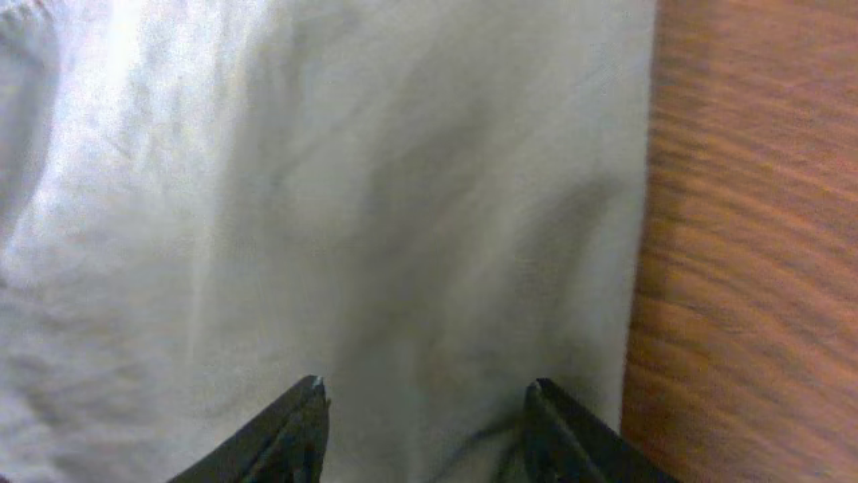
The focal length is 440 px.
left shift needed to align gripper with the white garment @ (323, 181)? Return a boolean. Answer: True
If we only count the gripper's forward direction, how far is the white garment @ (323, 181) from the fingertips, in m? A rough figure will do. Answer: 0.05
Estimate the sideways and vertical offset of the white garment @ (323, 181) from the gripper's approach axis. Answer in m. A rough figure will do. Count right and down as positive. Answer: -0.03, -0.03
